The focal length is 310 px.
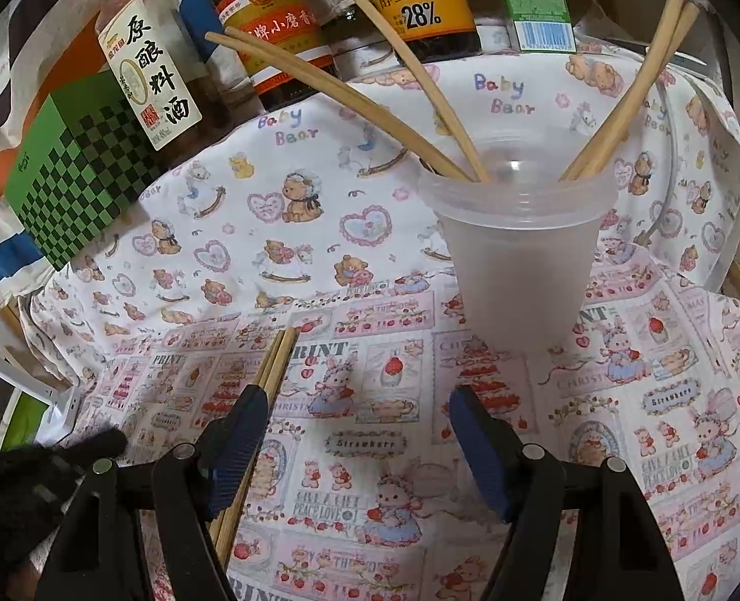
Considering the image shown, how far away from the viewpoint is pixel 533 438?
124mm

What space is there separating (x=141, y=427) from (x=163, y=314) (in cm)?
13.3

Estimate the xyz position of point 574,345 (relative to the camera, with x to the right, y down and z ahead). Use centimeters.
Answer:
(12.0, 2.5, 15.2)

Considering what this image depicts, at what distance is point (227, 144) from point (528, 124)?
0.631 feet

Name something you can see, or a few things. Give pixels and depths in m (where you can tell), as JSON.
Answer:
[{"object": "frosted plastic cup", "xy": [520, 249], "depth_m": 0.110}, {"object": "green checkered box", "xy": [72, 169]}, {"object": "small green carton", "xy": [540, 8]}, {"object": "cooking wine bottle", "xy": [147, 64]}]

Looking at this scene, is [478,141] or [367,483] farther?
[478,141]

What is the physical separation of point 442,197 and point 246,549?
20.0 centimetres

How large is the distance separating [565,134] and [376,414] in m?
0.210

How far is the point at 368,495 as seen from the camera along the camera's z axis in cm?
13.0

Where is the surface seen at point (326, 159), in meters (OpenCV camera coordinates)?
(-0.027, -0.090, 0.181)

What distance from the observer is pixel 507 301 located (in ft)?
0.457

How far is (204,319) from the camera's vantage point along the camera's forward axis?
0.964 ft

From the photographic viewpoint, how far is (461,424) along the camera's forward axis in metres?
0.097

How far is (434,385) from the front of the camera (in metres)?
0.166

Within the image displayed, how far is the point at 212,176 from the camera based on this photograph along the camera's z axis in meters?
0.186

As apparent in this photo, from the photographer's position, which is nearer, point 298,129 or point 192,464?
point 192,464

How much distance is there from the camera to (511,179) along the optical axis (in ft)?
0.554

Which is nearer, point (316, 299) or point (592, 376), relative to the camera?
point (592, 376)
